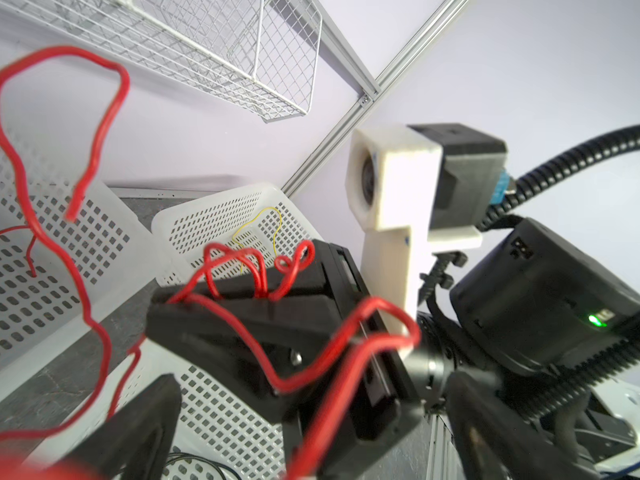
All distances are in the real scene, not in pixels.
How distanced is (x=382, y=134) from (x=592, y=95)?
2.436ft

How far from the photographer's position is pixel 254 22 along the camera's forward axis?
0.354 metres

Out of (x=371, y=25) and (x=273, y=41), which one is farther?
(x=371, y=25)

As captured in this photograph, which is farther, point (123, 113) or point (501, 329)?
point (123, 113)

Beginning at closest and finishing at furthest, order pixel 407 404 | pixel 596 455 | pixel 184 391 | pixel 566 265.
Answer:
pixel 407 404, pixel 566 265, pixel 596 455, pixel 184 391

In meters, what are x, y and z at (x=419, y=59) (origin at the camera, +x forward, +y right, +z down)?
(0.686, 0.249, -0.426)

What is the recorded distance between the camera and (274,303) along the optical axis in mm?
114

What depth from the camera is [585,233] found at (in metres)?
0.593

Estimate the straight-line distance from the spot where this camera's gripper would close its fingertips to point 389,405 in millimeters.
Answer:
32

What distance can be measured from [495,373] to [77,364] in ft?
1.231

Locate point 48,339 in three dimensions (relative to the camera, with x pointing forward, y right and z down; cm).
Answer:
(19.0, -20.1, 6.8)

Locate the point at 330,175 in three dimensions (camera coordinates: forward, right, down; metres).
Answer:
(0.824, 0.030, -0.184)

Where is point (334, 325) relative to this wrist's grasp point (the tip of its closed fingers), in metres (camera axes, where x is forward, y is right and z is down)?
(0.015, 0.011, -0.018)

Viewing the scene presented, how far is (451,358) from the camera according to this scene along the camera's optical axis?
0.149 metres

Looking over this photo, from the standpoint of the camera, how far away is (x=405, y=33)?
2.059 ft

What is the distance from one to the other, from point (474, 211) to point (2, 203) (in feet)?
1.489

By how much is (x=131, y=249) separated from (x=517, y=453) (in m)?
0.348

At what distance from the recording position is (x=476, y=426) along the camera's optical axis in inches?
3.20

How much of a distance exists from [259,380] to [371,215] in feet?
0.297

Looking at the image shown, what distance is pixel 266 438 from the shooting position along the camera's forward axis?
11.90 inches

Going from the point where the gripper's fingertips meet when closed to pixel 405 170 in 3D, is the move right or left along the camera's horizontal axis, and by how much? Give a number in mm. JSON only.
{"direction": "right", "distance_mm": 31}

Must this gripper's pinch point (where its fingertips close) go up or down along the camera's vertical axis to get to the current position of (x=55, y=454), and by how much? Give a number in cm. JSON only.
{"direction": "down", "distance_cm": 7.8}

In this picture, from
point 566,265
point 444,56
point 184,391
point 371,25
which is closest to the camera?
point 566,265

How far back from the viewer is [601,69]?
1.810ft

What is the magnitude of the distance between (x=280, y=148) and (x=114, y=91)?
39.1 cm

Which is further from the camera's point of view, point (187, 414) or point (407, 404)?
point (187, 414)

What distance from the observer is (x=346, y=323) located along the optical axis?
0.357 feet
